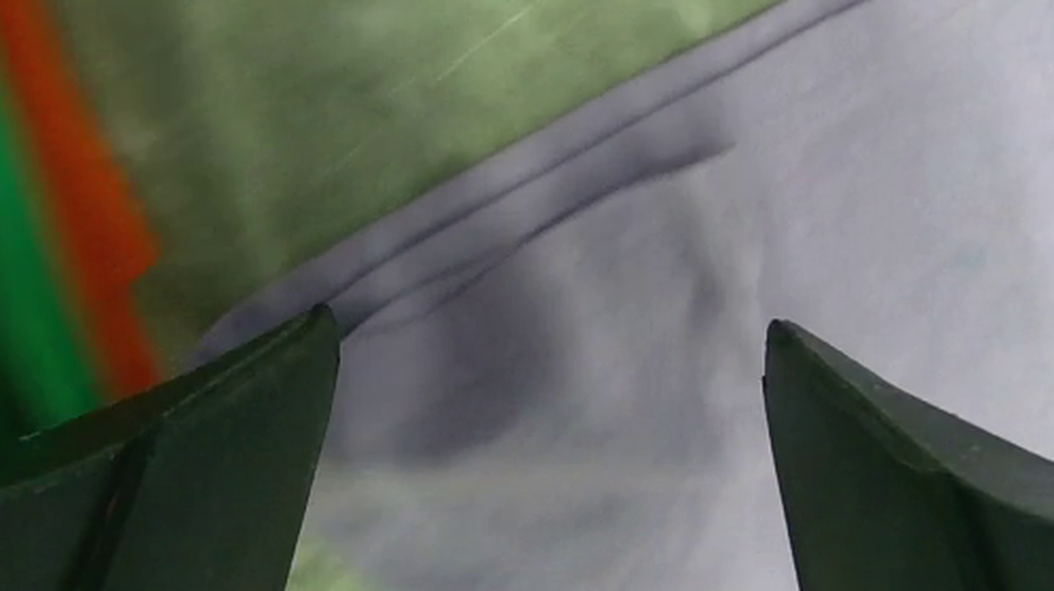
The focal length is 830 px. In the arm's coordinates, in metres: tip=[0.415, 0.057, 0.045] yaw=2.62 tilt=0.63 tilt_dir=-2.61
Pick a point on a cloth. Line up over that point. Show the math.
Cloth: pixel (981, 174)
Going straight down, the gripper lands at: (507, 274)
Error right in the image ≈ 0.120 m
Error up in the image ≈ 0.014 m
Image right, in the arm's axes = (cos(yaw), sin(yaw)) = (cos(2.62), sin(2.62)) = (-0.867, 0.498)
Image up, in the arm's axes = (-sin(yaw), cos(yaw)) = (-0.498, -0.867)
Move = error right * image right + error up * image up = 0.120 * (-0.867, 0.498) + 0.014 * (-0.498, -0.867) = (-0.111, 0.048) m
New position = tip + move = (0.415, 0.057) + (-0.111, 0.048) = (0.304, 0.105) m
Length of the move = sqrt((-0.111)^2 + 0.048^2) = 0.121 m
Lined up before the move (within 0.02 m)? 0.121 >= 0.02, so no
